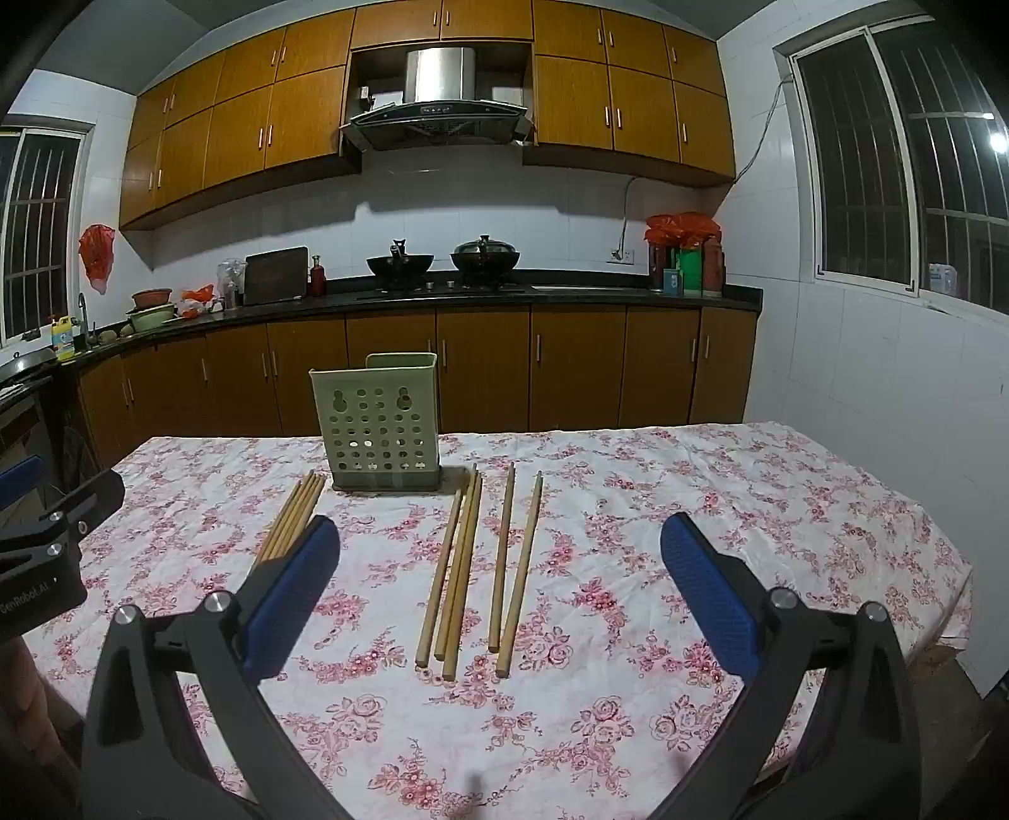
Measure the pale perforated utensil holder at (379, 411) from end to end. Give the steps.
True size ≈ 15.5 cm
Opposite edges: (373, 354), (376, 489)
Apparent size = √((376 − 373)² + (489 − 354)²) = 135 px
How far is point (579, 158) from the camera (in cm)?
164.3
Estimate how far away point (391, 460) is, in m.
0.411
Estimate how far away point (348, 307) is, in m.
1.452
